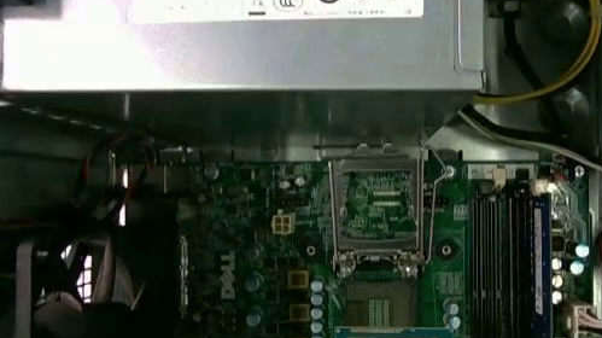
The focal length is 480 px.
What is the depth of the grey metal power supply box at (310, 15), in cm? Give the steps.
Physical span ≈ 12.6 cm
Opposite edges: (6, 15), (483, 15)
Span in pixels = 483 − 6 = 477 px
Distance from the camera = focal length × physical span ÷ span in pixels = 480 × 12.6 ÷ 477 = 12.7 cm
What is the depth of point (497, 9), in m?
0.28
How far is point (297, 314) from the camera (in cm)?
25.8
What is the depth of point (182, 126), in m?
0.19
